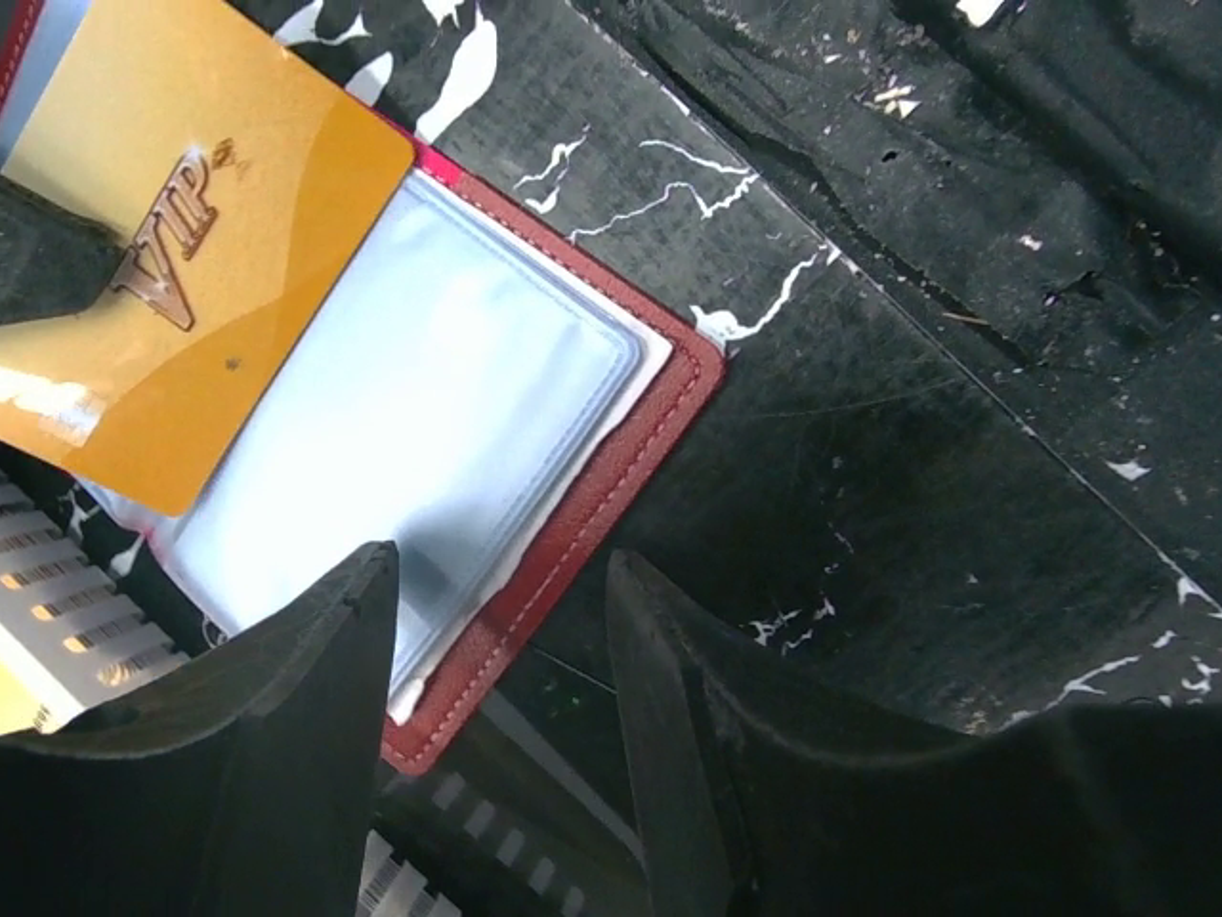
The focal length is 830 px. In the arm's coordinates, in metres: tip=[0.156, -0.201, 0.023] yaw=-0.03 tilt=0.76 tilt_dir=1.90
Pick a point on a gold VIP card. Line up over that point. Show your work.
Gold VIP card: at (191, 142)
Spot straight below the gripper: (499, 563)
Offset right in the image ~ -0.049 m
Offset up in the image ~ 0.073 m
Image right, in the arm's axes = (cos(yaw), sin(yaw)) = (cos(-0.03), sin(-0.03)) = (1.000, -0.030)
Image up, in the arm's axes = (-sin(yaw), cos(yaw)) = (0.030, 1.000)
Move = offset right * image right + offset up * image up = -0.049 * (1.000, -0.030) + 0.073 * (0.030, 1.000) = (-0.047, 0.074) m
New position = tip + move = (0.156, -0.201) + (-0.047, 0.074) = (0.109, -0.127) m
Distance to move = sqrt((-0.047)**2 + 0.074**2) = 0.088 m
Lined up already (within 0.02 m)? 0.088 >= 0.02, so no
